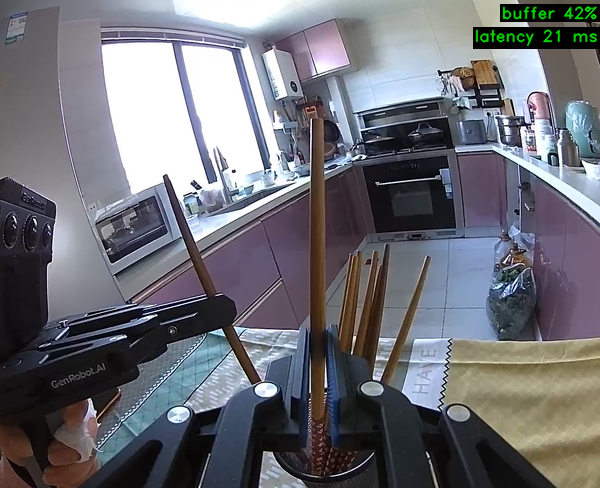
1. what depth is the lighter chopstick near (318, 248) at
About 0.11 metres.
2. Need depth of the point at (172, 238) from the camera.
Depth: 1.05 metres.
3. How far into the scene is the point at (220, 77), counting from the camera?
I'd estimate 2.04 metres.
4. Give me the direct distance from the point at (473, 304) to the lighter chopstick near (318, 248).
~1.62 metres
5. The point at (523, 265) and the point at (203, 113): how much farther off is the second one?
0.87 metres.
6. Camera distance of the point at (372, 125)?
2.56 metres or so.
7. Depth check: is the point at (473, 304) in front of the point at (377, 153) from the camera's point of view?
Yes
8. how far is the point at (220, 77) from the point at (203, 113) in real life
It comes to 0.47 metres.
